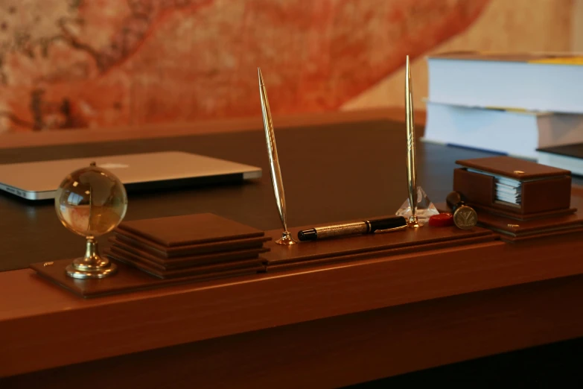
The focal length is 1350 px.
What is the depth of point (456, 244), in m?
1.73
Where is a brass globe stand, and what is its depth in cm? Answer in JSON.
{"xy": [91, 264], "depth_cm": 152.9}
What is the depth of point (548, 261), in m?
1.82
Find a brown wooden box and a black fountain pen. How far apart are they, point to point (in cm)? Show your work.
Brown wooden box: pixel (531, 176), depth ≈ 176.7 cm
Black fountain pen: pixel (354, 229), depth ≈ 171.4 cm
Difference in the image plane ≈ 24.3 cm
Depth difference = 176.7 − 171.4 = 5.3 cm
Straight-line distance = √(difference in the image plane² + depth difference²) = √(24.3² + 5.3²) = 24.9 cm
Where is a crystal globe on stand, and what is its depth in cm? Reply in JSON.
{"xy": [90, 214], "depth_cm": 150.0}
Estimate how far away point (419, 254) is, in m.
1.69
